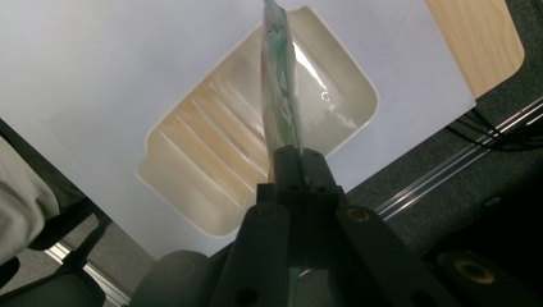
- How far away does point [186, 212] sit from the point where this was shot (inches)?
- 12.3 inches, roughly.
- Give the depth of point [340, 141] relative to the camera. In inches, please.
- Approximately 11.5 inches.
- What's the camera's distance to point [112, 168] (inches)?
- Maybe 15.1 inches.
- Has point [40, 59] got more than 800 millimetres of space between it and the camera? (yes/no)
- No
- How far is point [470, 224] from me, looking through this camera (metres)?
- 1.176 metres.
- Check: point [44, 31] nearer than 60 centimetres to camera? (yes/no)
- Yes
